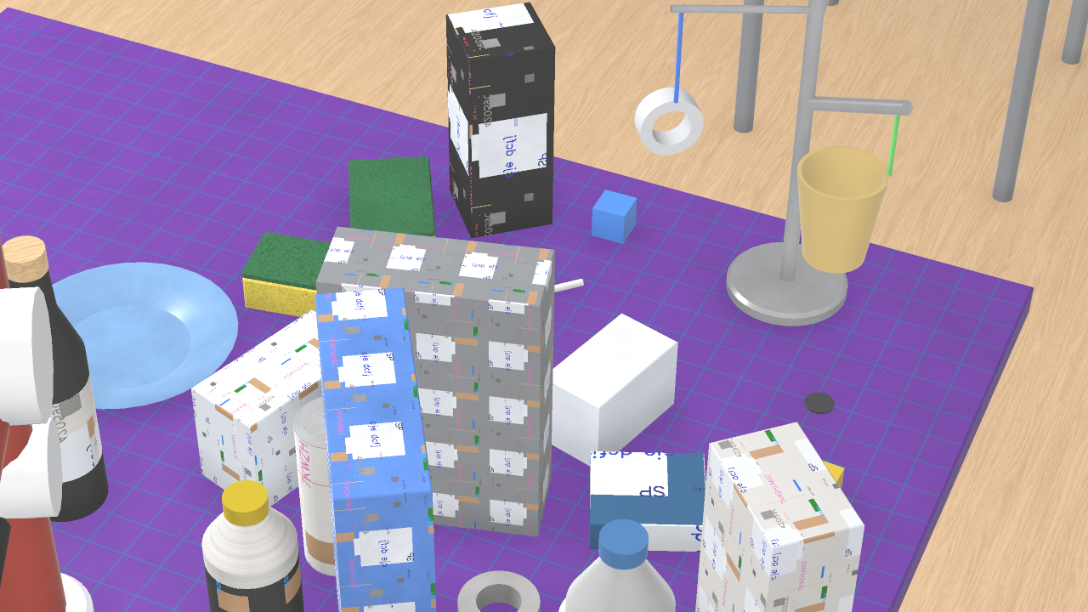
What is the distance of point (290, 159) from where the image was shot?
1.918 metres

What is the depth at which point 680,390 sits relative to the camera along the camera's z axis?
66.27 inches

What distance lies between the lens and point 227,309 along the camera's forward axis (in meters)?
1.727

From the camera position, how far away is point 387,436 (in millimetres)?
1237

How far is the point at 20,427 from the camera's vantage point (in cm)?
133.0

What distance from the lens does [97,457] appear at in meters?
1.553

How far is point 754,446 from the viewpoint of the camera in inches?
54.88

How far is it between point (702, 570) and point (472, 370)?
0.690 feet

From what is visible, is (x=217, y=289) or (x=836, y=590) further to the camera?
(x=217, y=289)

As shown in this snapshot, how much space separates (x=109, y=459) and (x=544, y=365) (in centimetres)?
36.6

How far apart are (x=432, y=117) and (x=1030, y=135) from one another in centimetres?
85.5

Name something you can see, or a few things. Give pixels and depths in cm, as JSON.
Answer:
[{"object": "coin", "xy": [819, 403], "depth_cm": 167.1}]

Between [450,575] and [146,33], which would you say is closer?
[450,575]

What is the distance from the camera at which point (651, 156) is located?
9.810ft

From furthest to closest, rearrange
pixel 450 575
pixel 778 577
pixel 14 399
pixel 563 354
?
pixel 563 354 > pixel 450 575 > pixel 778 577 > pixel 14 399

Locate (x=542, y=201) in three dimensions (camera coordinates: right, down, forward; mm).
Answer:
(-1, -90, 1828)

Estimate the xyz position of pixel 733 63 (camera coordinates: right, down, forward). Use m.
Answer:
(0.283, -0.362, 3.176)

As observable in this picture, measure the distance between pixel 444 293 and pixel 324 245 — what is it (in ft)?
1.165
